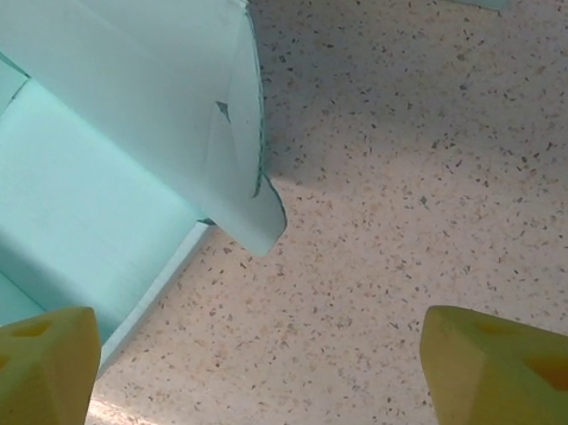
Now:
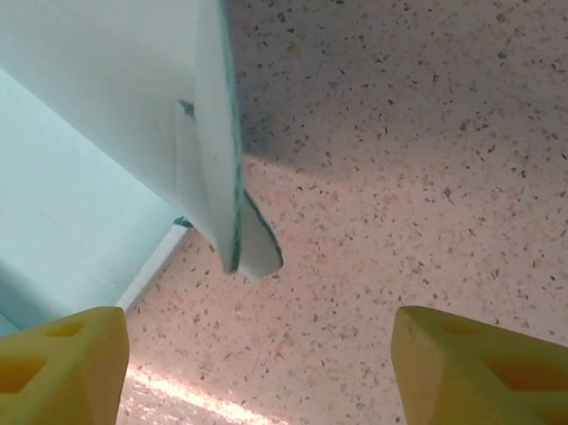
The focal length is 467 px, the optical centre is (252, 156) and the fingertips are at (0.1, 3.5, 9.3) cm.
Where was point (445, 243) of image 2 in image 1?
[423, 243]
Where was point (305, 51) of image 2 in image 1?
[302, 86]
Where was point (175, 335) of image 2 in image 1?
[194, 327]
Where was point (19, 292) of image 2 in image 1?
[58, 290]
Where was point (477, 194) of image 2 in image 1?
[448, 201]
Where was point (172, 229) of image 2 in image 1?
[195, 226]
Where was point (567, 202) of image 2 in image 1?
[524, 207]
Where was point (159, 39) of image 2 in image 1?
[207, 61]
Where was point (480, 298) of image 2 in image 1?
[455, 290]
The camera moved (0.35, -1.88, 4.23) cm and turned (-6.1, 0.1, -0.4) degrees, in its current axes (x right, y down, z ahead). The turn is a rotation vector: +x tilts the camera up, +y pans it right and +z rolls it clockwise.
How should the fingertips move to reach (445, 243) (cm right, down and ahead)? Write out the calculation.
In image 1: (423, 243)
Lens distortion: small
Without the rotation = (423, 243) rotated by (6.1, -0.1, 0.4) degrees = (419, 193)
Shift in y = 193 − 243 = -50 px
Pixels from centre = 193 − 156 = 37 px
Depth = (focal length × move down − pixels from centre × move ahead) ÷ shift = (467 × (-1.88) − 37 × 4.23) ÷ (-50) = (-877.96 − 156.51) ÷ (-50) = -1034.47 ÷ (-50) = 20.7 cm
Right of the camera = (x − centre x) × depth ÷ focal length = (445 − 252) × 20.7 ÷ 467 = 8.6 cm
Down from the camera = (y − centre y) × depth ÷ focal length = (243 − 156) × 20.7 ÷ 467 = 3.9 cm
Offset = (right, down, depth) − fingertips = (8.6, 3.9, 20.7) − (0.1, 3.5, 9.3) = (8.5, 0.4, 11.4) cm
Between the fingers? no
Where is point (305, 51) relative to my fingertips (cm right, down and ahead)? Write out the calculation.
In image 1: (302, 86)
Lens distortion: small
Without the rotation = (302, 86) rotated by (6.1, -0.1, 0.4) degrees = (303, 35)
Shift in y = 35 − 51 = -16 px
Pixels from centre = 35 − 156 = -121 px
Depth = (focal length × move down − pixels from centre × move ahead) ÷ shift = (467 × (-1.88) − (-121) × 4.23) ÷ (-16) = (-877.96 − (-511.83)) ÷ (-16) = -366.13 ÷ (-16) = 22.9 cm
Right of the camera = (x − centre x) × depth ÷ focal length = (305 − 252) × 22.9 ÷ 467 = 2.6 cm
Down from the camera = (y − centre y) × depth ÷ focal length = (51 − 156) × 22.9 ÷ 467 = -5.1 cm
Offset = (right, down, depth) − fingertips = (2.6, -5.1, 22.9) − (0.1, 3.5, 9.3) = (2.5, -8.6, 13.6) cm
Between the fingers? no
